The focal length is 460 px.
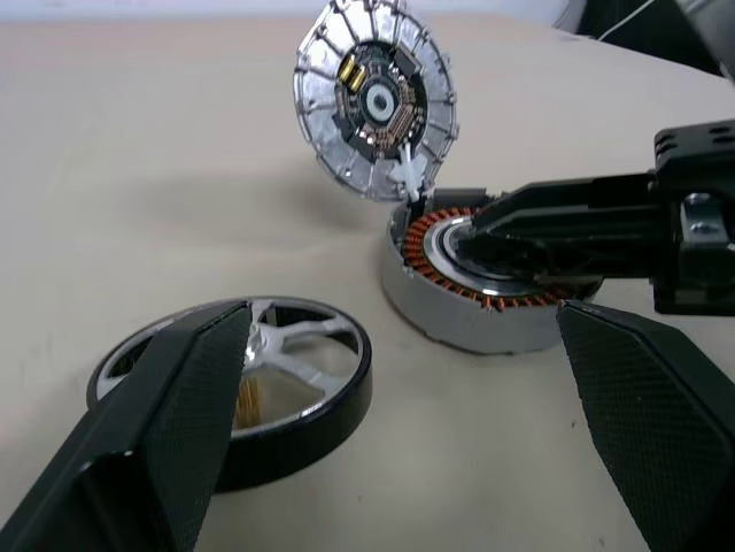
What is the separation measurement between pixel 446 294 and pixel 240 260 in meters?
0.103

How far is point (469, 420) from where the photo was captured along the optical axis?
0.156 m

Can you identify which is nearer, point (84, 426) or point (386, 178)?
point (84, 426)

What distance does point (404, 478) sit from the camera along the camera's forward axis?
0.452ft

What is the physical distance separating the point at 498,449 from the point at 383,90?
0.535ft

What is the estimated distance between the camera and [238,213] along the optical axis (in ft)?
0.815

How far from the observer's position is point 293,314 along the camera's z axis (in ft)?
0.572

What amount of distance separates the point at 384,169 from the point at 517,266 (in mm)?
77

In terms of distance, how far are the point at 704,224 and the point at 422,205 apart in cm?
12.0

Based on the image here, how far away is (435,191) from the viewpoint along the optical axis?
23.1 centimetres

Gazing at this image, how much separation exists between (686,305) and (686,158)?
0.163 ft

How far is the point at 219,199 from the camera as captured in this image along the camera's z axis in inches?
10.07

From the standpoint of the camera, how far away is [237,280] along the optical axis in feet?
0.679

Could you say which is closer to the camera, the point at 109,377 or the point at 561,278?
the point at 109,377

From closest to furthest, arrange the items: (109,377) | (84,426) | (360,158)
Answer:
(84,426) → (109,377) → (360,158)

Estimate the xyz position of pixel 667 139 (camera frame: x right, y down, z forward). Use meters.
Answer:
(0.104, -0.047, 0.154)

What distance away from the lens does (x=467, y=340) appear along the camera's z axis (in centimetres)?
17.7

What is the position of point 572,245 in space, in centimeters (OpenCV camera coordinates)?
(7.4, -1.1, 16.3)

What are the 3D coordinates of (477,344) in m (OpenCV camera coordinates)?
(0.043, 0.026, 0.177)

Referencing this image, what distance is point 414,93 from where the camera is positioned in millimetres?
222

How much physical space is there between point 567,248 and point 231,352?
127 mm

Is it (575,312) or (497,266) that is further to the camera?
(497,266)

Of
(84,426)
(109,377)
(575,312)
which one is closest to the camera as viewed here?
(84,426)
